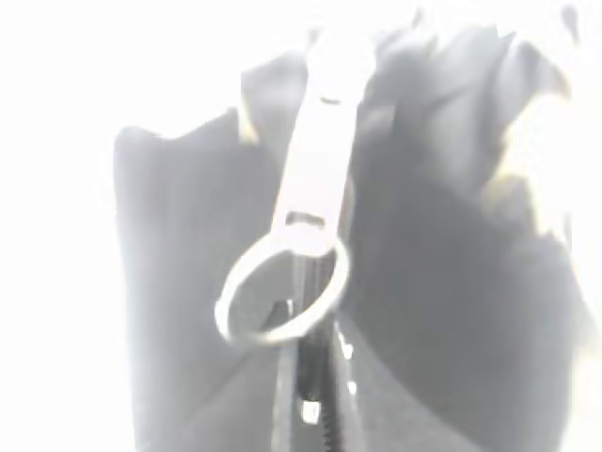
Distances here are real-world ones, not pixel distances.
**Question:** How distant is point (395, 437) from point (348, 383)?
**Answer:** 1.7 centimetres.

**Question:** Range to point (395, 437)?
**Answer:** 6.4 centimetres.

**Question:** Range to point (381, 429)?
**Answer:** 6.6 centimetres.

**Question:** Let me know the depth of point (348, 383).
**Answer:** 8.0 centimetres.

